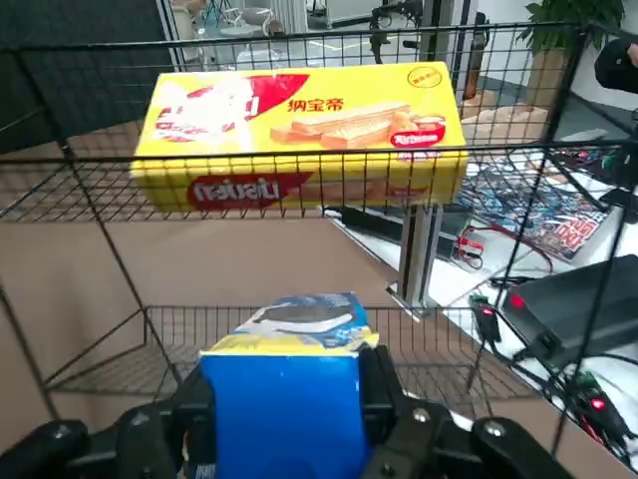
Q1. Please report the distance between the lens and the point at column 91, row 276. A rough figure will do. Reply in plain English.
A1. Approximately 29 in.

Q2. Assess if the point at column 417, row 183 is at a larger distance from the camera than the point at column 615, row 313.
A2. Nope.

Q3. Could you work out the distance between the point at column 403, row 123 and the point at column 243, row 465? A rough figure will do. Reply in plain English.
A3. My estimate is 8 in.

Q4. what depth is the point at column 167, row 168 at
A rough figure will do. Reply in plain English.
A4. Approximately 9 in.

